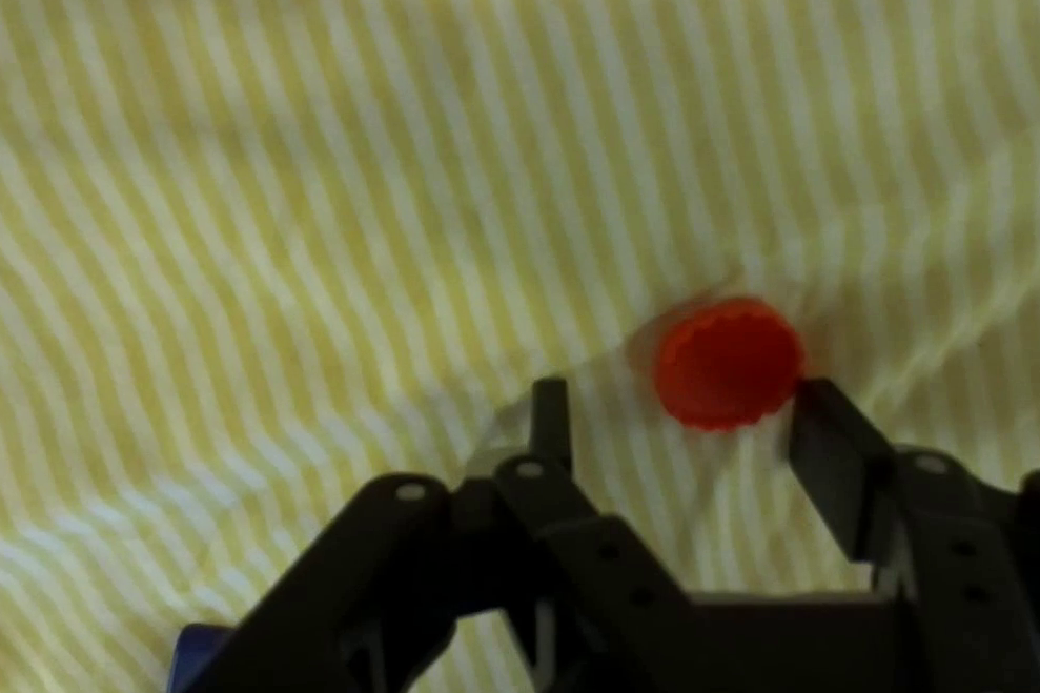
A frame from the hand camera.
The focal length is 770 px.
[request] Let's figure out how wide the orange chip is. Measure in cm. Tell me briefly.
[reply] Side to side, the width of the orange chip is about 3.1 centimetres.
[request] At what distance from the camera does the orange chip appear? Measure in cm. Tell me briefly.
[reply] The range from the camera to the orange chip is 16.1 centimetres.
